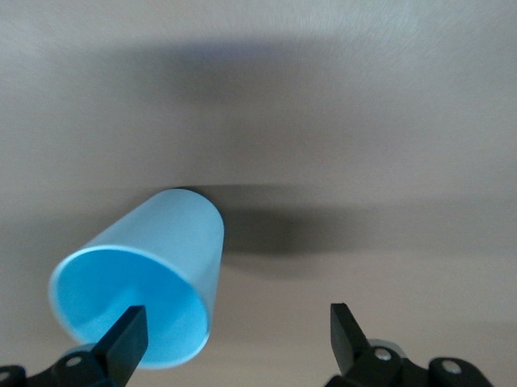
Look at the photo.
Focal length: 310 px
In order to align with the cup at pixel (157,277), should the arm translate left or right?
left
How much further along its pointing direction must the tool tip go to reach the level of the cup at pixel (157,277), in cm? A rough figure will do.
4
